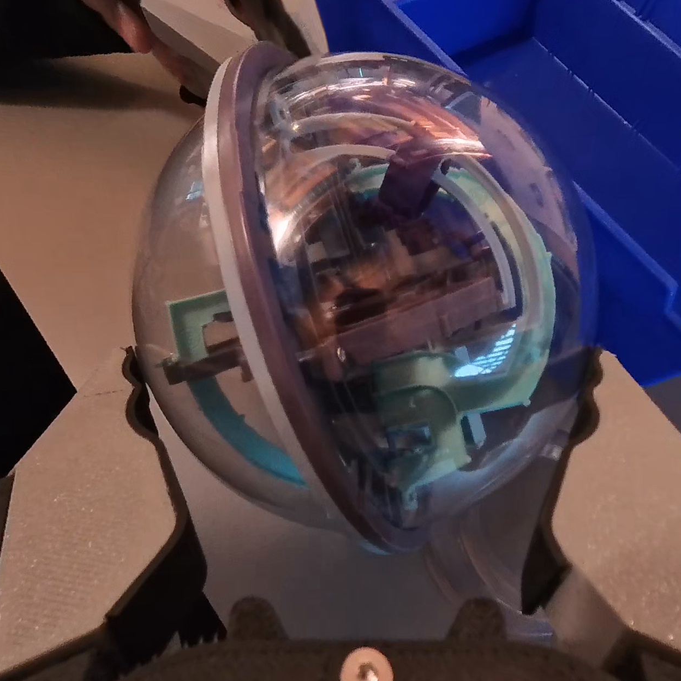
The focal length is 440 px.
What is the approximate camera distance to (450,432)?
0.103 m

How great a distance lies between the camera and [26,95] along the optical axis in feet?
1.046

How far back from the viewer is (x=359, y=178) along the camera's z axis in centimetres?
10.9

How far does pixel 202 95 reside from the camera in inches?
9.52

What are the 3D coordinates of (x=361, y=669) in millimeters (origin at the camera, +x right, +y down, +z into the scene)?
(3, 39, 49)

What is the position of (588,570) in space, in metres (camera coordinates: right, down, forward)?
(0.037, 0.034, 0.061)

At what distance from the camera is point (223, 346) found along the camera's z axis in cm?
10.2

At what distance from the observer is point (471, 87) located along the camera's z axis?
12.8 cm

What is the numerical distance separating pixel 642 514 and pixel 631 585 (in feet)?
0.050

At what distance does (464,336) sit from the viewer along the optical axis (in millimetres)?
103

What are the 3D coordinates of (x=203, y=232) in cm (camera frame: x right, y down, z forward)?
(-3.0, -2.4, 10.4)

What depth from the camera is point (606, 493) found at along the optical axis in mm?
73

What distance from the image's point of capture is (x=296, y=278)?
0.098m
